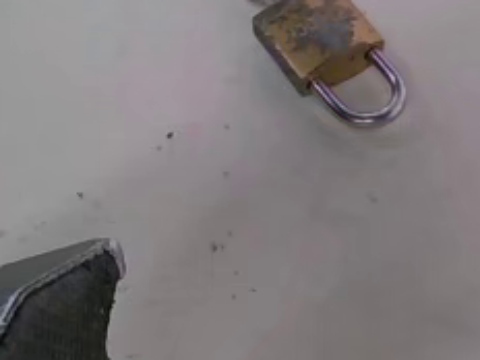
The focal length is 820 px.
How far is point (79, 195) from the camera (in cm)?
18.2
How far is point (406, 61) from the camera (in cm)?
20.1
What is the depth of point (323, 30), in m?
0.193
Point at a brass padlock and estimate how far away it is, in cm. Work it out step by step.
Location: (313, 30)
Endpoints: (283, 73), (359, 12)
Size in pixels = √((359 - 283)² + (73 - 12)²) = 97 px
Real size ≈ 2.4 cm
Depth = focal length · real size / size in pixels = 820 · 2.4 / 97 = 20.3 cm
